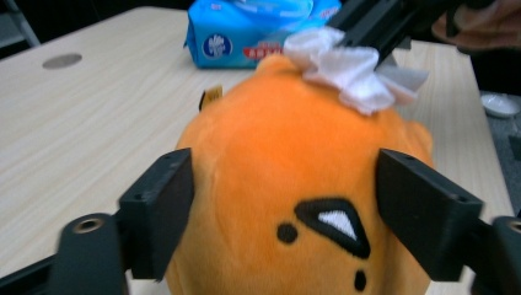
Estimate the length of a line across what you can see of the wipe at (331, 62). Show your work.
Physical size: about 6.5 cm
Edges: (285, 40), (412, 101)
Size in pixels = sqrt((412 - 285)^2 + (101 - 40)^2) = 141 px
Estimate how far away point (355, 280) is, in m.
0.08
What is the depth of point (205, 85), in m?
0.31
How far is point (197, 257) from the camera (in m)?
0.08
